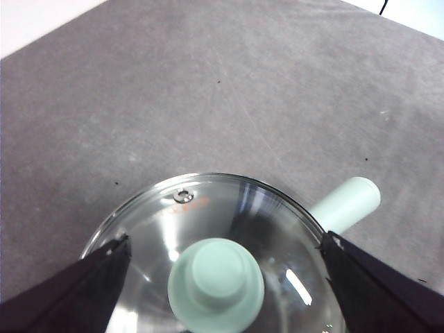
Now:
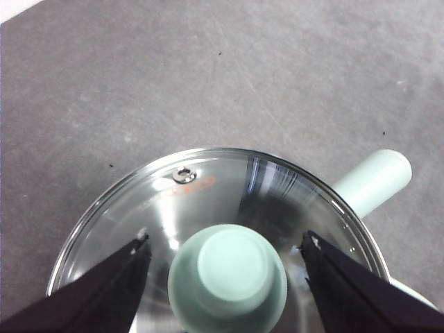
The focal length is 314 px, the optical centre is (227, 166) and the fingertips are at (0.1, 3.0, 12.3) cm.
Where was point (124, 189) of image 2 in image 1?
[132, 207]
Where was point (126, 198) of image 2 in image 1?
[133, 214]
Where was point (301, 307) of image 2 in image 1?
[281, 308]
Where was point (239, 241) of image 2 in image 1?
[225, 251]
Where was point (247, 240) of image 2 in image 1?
[231, 250]
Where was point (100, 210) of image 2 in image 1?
[112, 224]
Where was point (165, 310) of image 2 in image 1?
[165, 315]
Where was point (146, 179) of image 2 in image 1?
[151, 198]
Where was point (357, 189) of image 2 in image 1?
[333, 211]
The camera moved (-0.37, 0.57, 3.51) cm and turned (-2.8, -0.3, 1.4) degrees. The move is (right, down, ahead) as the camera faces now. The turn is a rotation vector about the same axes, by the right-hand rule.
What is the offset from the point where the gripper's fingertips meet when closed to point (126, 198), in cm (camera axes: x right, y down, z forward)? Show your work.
Same point in image 1: (133, 214)
Lens distortion: small, but there's too little parallax to triangulate reliably
Depth ≈ 16.7 cm
Right of the camera = (x - centre x) * depth / focal length = (126 - 227) * 16.7 / 314 = -5.4 cm
Down from the camera = (y - centre y) * depth / focal length = (198 - 166) * 16.7 / 314 = 1.7 cm
Offset = (right, down, depth) - fingertips = (-5.4, 1.7, 16.7) - (0.1, 3.0, 12.3) = (-5.5, -1.3, 4.4) cm
Is that point where the fingertips would close? no
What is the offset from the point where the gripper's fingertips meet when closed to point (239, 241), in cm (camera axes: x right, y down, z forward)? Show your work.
Same point in image 1: (225, 251)
Lens distortion: small
Corrected for the turn = (225, 251) rotated by (2.8, 0.3, -1.4) degrees = (229, 235)
Parallax in x = 229 - 239 = -10 px
Pixels from centre = 229 - 227 = 2 px
Depth = (focal length * move right - pixels from centre * move ahead) / parallax = (314 * (-0.37) - 2 * 3.51) / (-10) = (-116.18 - 7.02) / (-10) = -123.2 / (-10) = 12.3 cm
Right of the camera = (x - centre x) * depth / focal length = (239 - 227) * 12.3 / 314 = 0.5 cm
Down from the camera = (y - centre y) * depth / focal length = (241 - 166) * 12.3 / 314 = 2.9 cm
Offset = (right, down, depth) - fingertips = (0.5, 2.9, 12.3) - (0.1, 3.0, 12.3) = (0.4, -0.1, 0.0) cm
Is that point where the fingertips would close? yes
